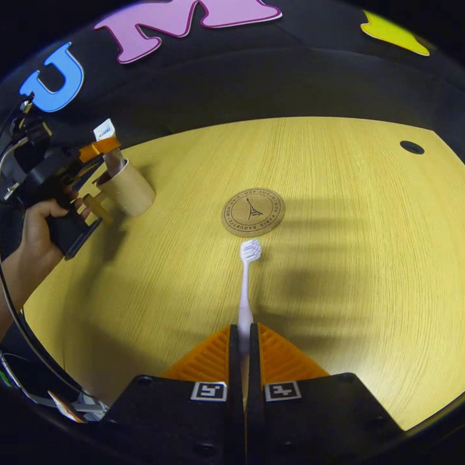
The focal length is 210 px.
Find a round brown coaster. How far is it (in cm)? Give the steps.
Position in the image: (256, 207)
Opposite edges: (222, 220), (284, 204)
Size in the image = sqrt((284 - 222)^2 + (220 - 204)^2) = 64 px
Physical size: about 9.6 cm
Depth = focal length * physical size / size in the image = 210 * 9.6 / 64 = 31.5 cm
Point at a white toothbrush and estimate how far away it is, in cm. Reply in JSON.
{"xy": [250, 247], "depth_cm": 20.4}
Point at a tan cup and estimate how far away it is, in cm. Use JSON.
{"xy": [126, 188], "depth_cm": 31.8}
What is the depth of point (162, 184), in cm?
41.7
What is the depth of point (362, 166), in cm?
29.9
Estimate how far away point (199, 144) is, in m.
0.475
